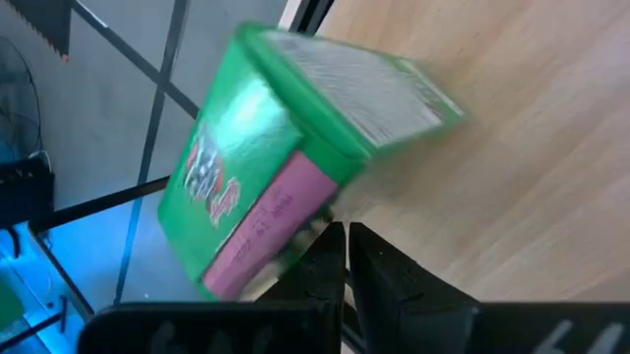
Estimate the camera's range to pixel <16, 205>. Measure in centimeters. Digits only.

219.8

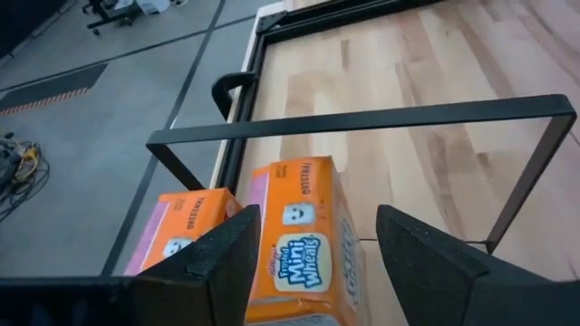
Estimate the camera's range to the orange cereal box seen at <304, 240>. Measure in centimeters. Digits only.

11.6

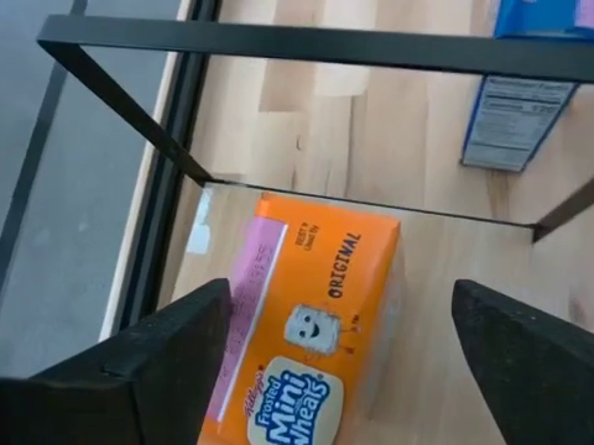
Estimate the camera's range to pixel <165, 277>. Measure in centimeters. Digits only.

29.4

